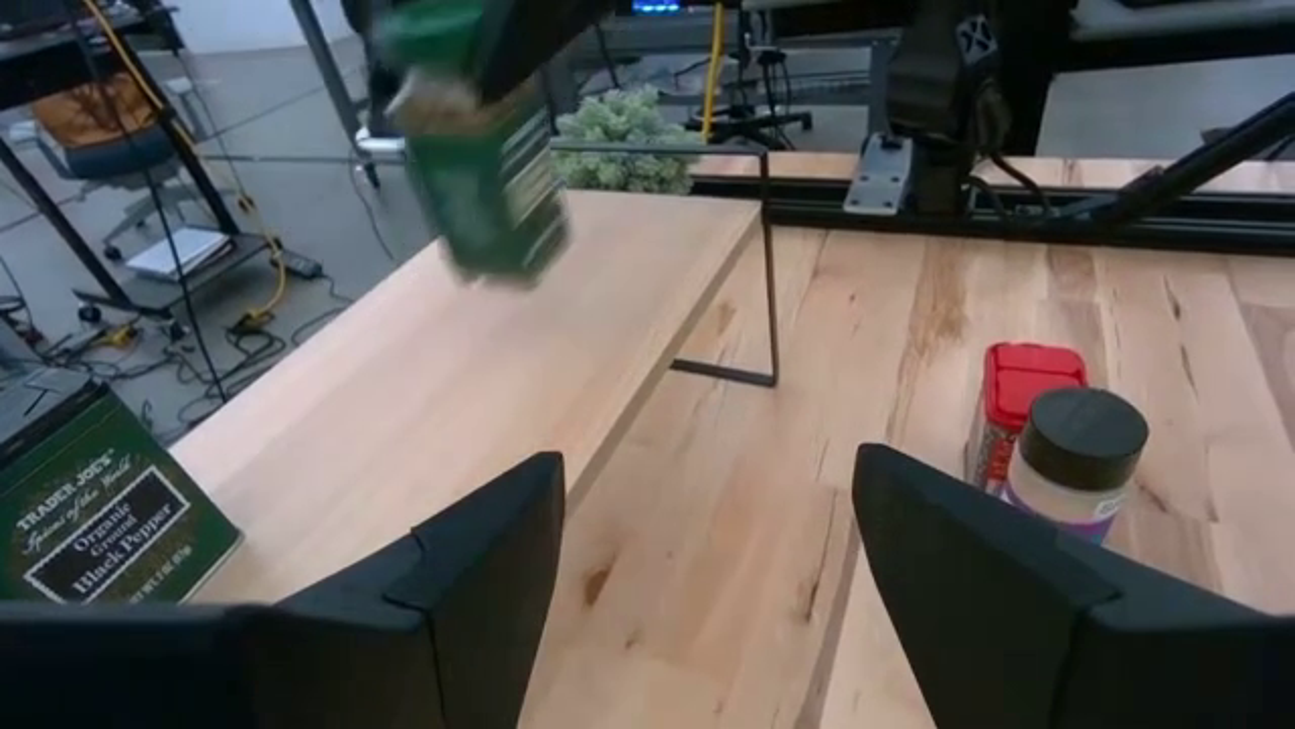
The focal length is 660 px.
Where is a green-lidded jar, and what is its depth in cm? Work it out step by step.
Pixel: (478, 163)
Endpoints: (407, 162), (545, 121)
Apparent size = sqrt((545 - 407)^2 + (162 - 121)^2) = 144 px
Real size ≈ 5.6 cm
Distance = focal length * real size / apparent size = 660 * 5.6 / 144 = 25.7 cm
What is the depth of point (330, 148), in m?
3.479
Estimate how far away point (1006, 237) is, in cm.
59.0
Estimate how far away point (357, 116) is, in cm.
306.7
